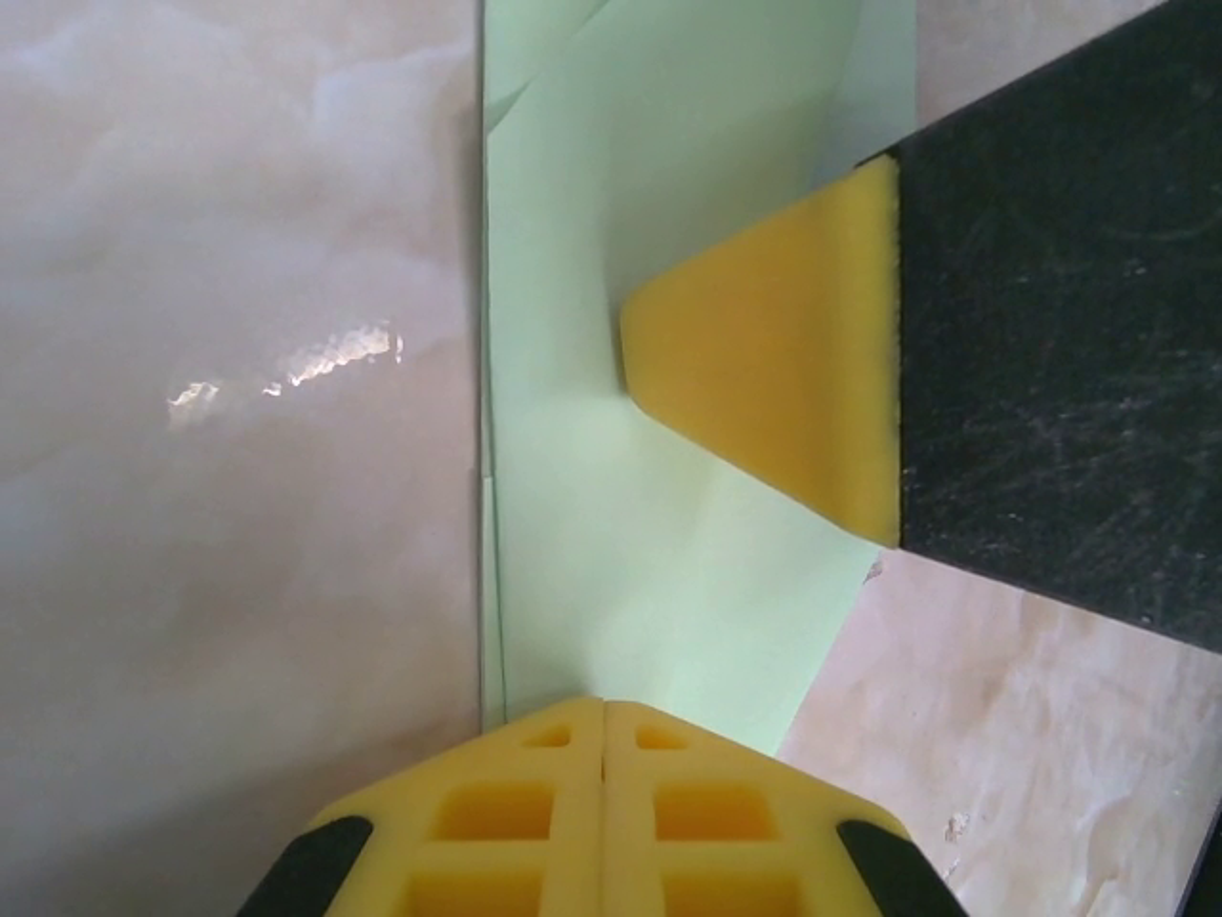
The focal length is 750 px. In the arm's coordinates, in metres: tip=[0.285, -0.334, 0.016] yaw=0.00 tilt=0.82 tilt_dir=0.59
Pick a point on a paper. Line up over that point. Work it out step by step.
Paper: at (663, 581)
Where the gripper would land: (585, 730)
Offset right in the image ≈ 0.013 m
Offset up in the image ≈ 0.018 m
Image right, in the arm's axes = (cos(yaw), sin(yaw)) = (cos(0.00), sin(0.00)) = (1.000, 0.000)
Image up, in the arm's axes = (-sin(yaw), cos(yaw)) = (0.000, 1.000)
Move = offset right * image right + offset up * image up = 0.013 * (1.000, 0.000) + 0.018 * (0.000, 1.000) = (0.013, 0.018) m
Goal = tip + move = (0.285, -0.334) + (0.013, 0.018) = (0.298, -0.316) m
Distance to move = sqrt(0.013^2 + 0.018^2) = 0.022 m
Lined up before moving (within 0.02 m)? 0.022 >= 0.02, so no
